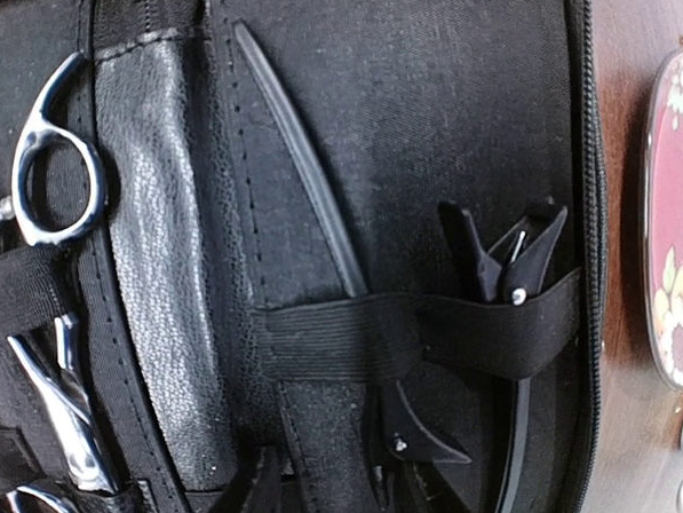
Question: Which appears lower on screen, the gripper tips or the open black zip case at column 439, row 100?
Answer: the gripper tips

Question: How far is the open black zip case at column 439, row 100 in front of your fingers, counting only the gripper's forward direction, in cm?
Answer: 3.7

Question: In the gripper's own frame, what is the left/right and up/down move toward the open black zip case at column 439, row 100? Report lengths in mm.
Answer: right 26; up 87

